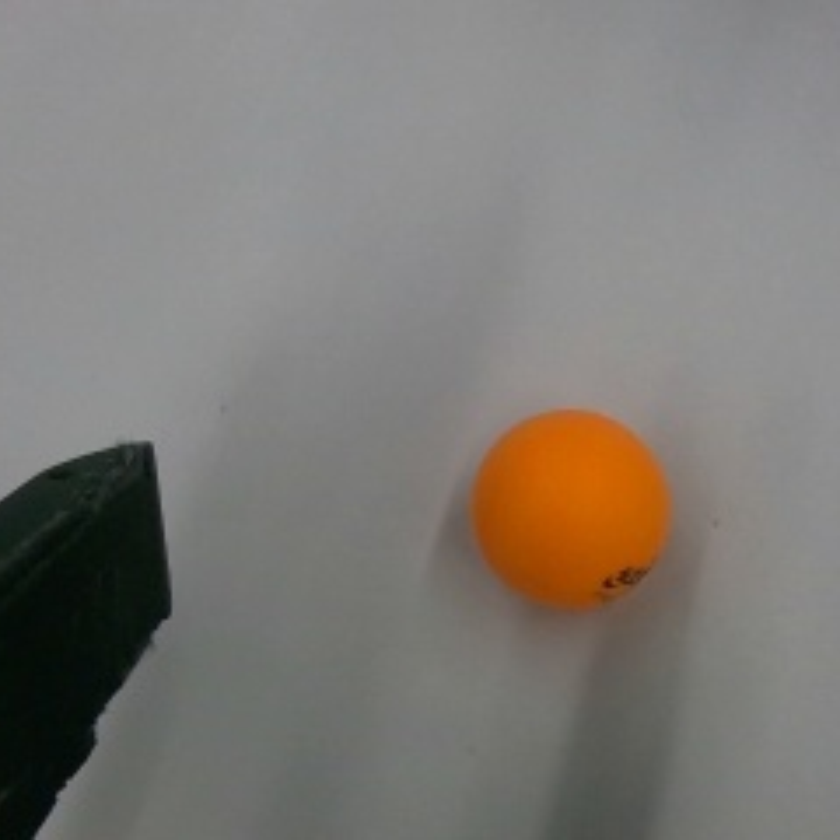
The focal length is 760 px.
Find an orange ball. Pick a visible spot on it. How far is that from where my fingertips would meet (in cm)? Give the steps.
Where the fingertips would meet: at (533, 471), depth ≈ 11.4 cm
Orange ball: at (568, 484), depth ≈ 14.5 cm
Ahead = object depth - fingertip depth = 14.5 - 11.4 = 3.1 cm
Right of the fingertips ≈ 0.9 cm
Down from the fingertips ≈ 0.5 cm
Distance = √(ahead² + right² + down²) = √(3.1² + 0.9² + 0.5²) = 3.3 cm
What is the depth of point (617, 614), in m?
0.17
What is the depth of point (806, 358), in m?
0.18
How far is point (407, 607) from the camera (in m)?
0.18
